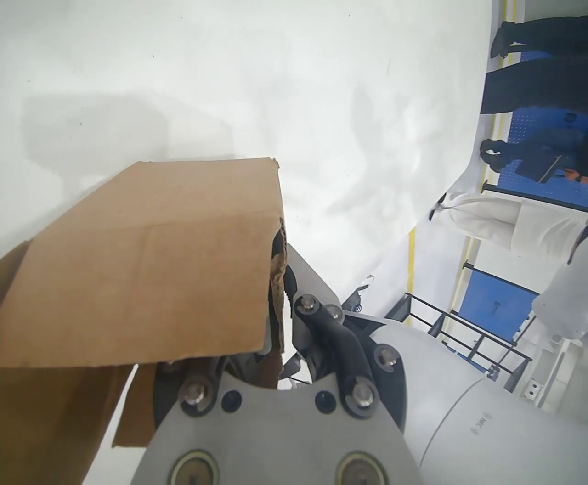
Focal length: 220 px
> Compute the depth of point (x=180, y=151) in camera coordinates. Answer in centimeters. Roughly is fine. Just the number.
14
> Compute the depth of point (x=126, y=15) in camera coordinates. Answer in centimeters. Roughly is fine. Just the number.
10
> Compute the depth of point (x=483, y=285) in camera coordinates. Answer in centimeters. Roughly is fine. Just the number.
340
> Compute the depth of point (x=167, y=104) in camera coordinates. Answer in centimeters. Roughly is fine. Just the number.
13
